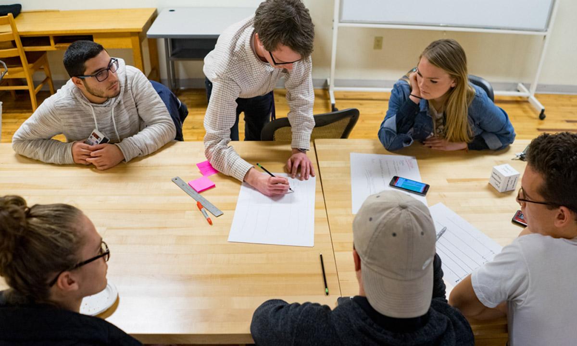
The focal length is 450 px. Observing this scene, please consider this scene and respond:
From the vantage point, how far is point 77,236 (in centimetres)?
102

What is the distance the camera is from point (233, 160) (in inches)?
67.0

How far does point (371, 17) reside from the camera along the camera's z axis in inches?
145

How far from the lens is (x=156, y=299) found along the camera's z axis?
1.23 metres

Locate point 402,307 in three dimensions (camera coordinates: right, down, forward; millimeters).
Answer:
(224, 265, 891)

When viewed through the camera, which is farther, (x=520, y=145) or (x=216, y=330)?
(x=520, y=145)

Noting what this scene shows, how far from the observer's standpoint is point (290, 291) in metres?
1.26

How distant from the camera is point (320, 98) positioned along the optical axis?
4109 millimetres

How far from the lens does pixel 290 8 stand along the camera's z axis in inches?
58.6

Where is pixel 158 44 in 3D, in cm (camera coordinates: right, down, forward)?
(-115, -114, 403)

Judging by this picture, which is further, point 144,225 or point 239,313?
point 144,225

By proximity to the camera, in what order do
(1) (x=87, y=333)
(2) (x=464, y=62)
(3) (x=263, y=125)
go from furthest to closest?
(3) (x=263, y=125)
(2) (x=464, y=62)
(1) (x=87, y=333)

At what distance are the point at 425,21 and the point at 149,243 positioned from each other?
309 centimetres

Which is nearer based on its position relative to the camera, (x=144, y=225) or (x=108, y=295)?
(x=108, y=295)

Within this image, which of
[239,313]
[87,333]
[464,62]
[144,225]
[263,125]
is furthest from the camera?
[263,125]

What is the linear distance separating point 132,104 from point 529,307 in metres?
1.60

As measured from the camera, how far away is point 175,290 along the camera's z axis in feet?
4.12

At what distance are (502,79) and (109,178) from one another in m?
3.77

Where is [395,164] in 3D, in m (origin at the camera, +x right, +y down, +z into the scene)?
(0.43, -0.03, 1.83)

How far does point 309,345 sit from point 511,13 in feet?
11.9

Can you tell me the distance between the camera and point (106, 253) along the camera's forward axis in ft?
3.74

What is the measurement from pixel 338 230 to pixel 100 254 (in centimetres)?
72

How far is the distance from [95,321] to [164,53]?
3399 mm
